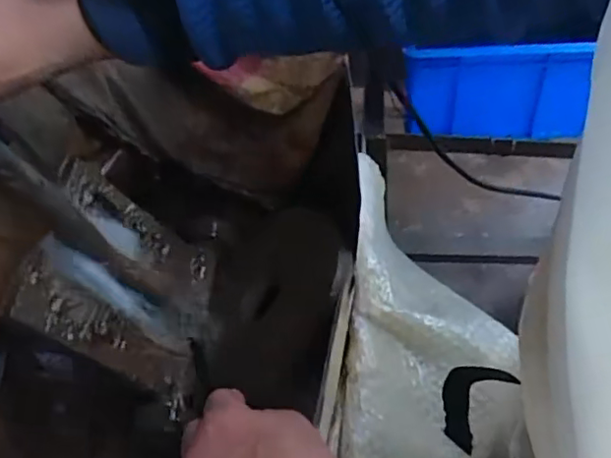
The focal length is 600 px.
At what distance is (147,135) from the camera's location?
588 mm

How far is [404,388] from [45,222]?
0.321 metres

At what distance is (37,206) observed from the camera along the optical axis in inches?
16.94

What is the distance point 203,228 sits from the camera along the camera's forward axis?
0.611 metres

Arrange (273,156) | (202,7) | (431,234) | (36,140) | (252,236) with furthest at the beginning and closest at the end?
1. (431,234)
2. (273,156)
3. (252,236)
4. (36,140)
5. (202,7)

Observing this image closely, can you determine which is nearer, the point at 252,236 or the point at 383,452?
the point at 383,452

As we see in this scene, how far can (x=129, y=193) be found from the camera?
0.572 metres

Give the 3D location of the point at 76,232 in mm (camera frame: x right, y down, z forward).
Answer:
(-173, 3, 460)

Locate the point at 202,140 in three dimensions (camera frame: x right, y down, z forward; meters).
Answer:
(-0.112, -0.097, 0.656)

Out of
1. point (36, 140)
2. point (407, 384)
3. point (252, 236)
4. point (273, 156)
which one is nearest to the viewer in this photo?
point (36, 140)

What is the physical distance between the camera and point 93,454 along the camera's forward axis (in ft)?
1.833

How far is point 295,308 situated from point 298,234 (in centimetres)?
6.5

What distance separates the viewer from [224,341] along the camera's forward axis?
524mm

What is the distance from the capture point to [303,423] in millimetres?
331

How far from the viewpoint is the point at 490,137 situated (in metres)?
0.774

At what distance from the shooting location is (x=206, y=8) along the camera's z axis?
10.75 inches

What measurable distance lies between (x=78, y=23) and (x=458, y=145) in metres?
0.593

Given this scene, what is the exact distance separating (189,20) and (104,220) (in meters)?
0.276

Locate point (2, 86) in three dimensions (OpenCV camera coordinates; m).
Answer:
(-0.153, -0.072, 0.309)

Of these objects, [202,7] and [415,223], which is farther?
[415,223]

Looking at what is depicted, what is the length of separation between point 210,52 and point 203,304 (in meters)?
0.333

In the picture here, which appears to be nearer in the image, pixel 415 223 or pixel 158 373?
pixel 158 373

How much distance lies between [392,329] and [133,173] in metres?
0.285
